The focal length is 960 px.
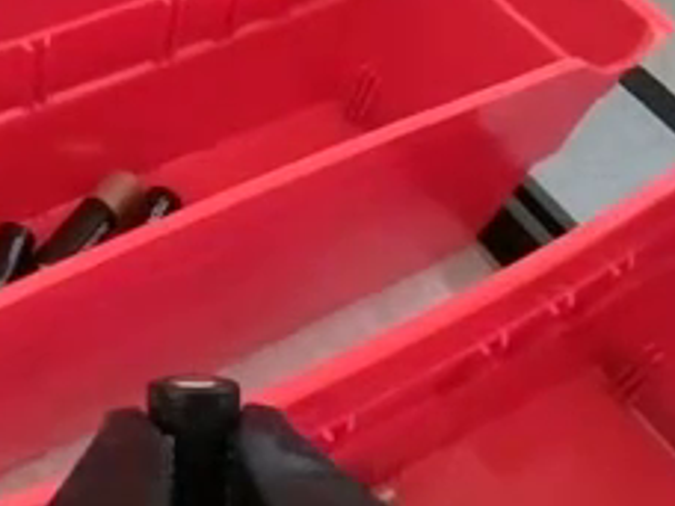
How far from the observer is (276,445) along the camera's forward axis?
9.5 centimetres

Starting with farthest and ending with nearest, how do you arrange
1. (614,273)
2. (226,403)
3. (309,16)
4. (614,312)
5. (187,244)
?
(309,16) → (614,312) → (614,273) → (187,244) → (226,403)

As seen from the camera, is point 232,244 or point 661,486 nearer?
point 232,244

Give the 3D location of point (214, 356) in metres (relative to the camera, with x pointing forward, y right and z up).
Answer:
(0.291, -0.037, -0.031)

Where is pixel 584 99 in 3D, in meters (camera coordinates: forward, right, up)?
(0.307, 0.068, 0.044)

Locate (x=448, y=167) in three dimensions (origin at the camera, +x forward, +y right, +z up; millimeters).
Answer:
(286, 29, 24)

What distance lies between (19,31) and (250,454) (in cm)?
20.3

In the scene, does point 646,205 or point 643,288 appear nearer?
point 646,205

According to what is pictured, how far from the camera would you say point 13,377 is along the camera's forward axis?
21.1 cm

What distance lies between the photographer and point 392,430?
256 mm

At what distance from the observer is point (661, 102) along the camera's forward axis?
1.97m

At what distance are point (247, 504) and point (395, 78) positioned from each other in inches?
11.66

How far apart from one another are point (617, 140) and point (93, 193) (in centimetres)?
165.0

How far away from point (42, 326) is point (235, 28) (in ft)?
0.50

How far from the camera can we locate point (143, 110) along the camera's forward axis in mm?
314

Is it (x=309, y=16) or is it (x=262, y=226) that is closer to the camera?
(x=262, y=226)

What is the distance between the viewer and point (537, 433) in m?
0.32

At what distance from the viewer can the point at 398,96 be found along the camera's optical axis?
37.0 centimetres

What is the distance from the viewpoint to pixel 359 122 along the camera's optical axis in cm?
38.4

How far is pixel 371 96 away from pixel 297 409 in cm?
20.0

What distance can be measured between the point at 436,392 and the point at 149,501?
0.599 feet

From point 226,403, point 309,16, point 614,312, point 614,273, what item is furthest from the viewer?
point 309,16

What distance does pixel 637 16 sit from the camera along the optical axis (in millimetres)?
299
